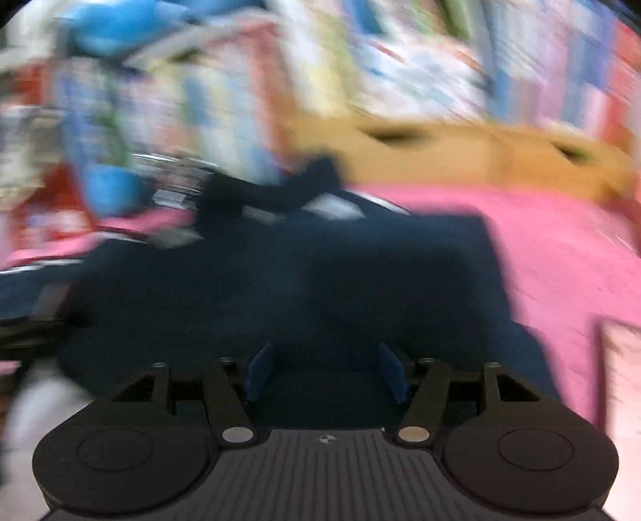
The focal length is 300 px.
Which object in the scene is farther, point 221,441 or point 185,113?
point 185,113

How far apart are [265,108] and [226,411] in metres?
0.340

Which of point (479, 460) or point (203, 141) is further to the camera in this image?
point (203, 141)

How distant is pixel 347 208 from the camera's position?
274 mm

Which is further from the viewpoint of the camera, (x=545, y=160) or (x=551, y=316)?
(x=545, y=160)

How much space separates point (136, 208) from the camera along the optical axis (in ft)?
1.162

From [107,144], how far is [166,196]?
129 millimetres

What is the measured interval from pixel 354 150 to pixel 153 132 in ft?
0.917

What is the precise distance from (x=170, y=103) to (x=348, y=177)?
0.857ft

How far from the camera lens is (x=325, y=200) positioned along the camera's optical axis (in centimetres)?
28.6

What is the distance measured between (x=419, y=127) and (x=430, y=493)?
0.322 meters

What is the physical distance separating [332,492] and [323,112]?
38.5cm

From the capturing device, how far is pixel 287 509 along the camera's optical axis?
37 millimetres

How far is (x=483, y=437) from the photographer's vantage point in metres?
0.052

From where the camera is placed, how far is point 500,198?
30.4cm

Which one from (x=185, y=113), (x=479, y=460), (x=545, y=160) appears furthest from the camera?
(x=185, y=113)

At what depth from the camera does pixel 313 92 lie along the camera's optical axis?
0.324 metres

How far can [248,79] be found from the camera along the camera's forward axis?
290 mm

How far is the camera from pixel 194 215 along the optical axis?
310 mm

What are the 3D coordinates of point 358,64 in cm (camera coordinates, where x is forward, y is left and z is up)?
(29.6, -3.8, 25.7)

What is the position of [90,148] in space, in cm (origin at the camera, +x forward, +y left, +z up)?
(30.9, 34.8, 19.1)

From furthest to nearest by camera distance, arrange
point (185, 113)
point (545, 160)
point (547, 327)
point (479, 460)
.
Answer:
point (185, 113) > point (545, 160) > point (547, 327) > point (479, 460)

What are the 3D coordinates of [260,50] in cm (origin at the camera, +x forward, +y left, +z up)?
(26.0, 7.4, 25.4)
